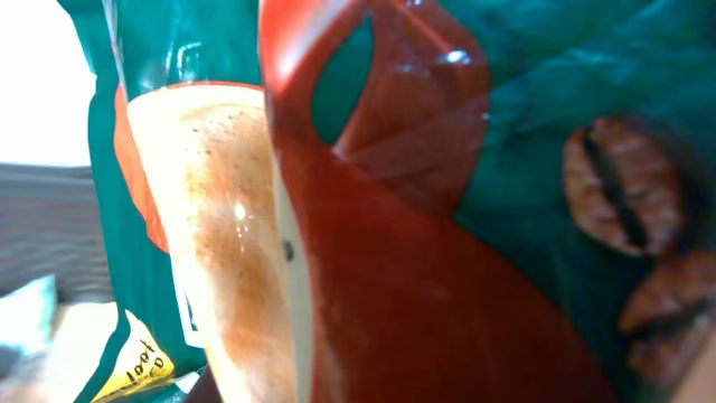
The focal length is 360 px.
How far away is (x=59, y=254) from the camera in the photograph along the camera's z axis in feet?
1.366

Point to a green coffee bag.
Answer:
[526, 123]

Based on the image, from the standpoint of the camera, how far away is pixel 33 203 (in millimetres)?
359

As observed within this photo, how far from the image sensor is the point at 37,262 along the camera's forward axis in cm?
42.3
